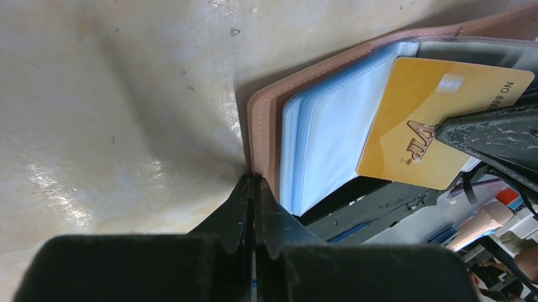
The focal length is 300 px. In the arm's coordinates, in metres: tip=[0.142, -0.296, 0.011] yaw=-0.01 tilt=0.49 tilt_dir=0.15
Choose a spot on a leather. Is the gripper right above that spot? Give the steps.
Leather: pixel (513, 24)
Going straight down, the gripper lands at: (250, 181)
Gap right in the image ≈ 0.132 m
Gap up in the image ≈ 0.062 m
Image right, in the arm's axes = (cos(yaw), sin(yaw)) = (cos(-0.01), sin(-0.01)) = (1.000, -0.010)
Image up, in the arm's axes = (-sin(yaw), cos(yaw)) = (0.010, 1.000)
Move = gap right · image right + gap up · image up = 0.132 · (1.000, -0.010) + 0.062 · (0.010, 1.000) = (0.133, 0.061) m
Target = tip + move = (0.142, -0.296) + (0.133, 0.061) = (0.275, -0.235) m
Distance to move = √(0.133² + 0.061²) = 0.146 m
Lined up (within 0.02 m)? 0.146 ≥ 0.02, so no
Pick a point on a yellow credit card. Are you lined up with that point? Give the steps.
Yellow credit card: pixel (438, 89)
Going straight down, the gripper lands at: (250, 181)
Gap right in the image ≈ 0.087 m
Gap up in the image ≈ 0.042 m
Image right, in the arm's axes = (cos(yaw), sin(yaw)) = (cos(-0.01), sin(-0.01)) = (1.000, -0.010)
Image up, in the arm's axes = (-sin(yaw), cos(yaw)) = (0.010, 1.000)
Move = gap right · image right + gap up · image up = 0.087 · (1.000, -0.010) + 0.042 · (0.010, 1.000) = (0.087, 0.041) m
Target = tip + move = (0.142, -0.296) + (0.087, 0.041) = (0.229, -0.255) m
Distance to move = √(0.087² + 0.041²) = 0.096 m
Lined up (within 0.02 m)? 0.096 ≥ 0.02, so no
